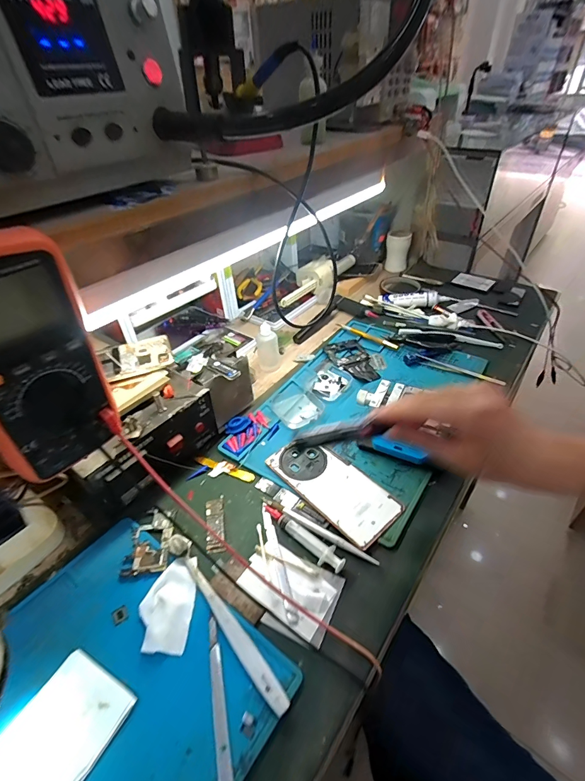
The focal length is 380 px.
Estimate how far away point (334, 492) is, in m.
0.45
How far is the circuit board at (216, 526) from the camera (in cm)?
42.1
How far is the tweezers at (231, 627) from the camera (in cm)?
33.8
